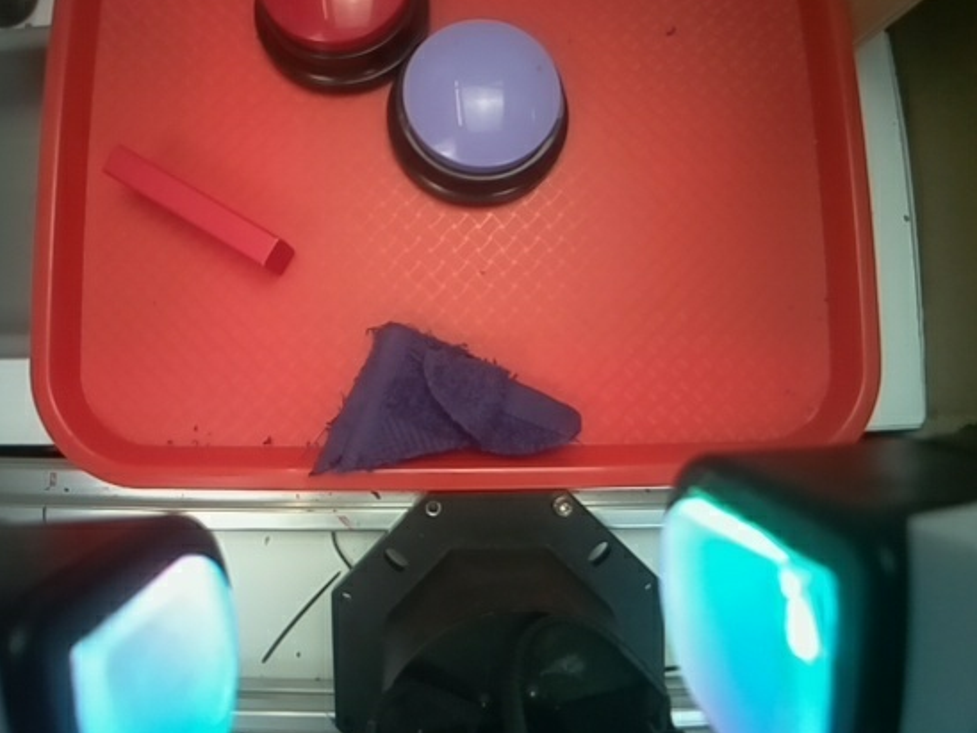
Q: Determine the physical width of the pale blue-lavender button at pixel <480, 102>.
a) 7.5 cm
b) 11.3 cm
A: a
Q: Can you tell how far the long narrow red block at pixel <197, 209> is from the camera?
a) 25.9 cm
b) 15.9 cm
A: a
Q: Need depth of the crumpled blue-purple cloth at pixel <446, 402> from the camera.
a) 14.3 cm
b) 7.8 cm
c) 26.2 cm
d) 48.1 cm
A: c
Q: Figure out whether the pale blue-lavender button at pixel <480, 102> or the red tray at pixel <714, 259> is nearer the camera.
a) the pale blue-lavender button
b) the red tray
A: a
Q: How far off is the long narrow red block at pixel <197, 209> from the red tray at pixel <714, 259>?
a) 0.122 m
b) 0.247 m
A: b
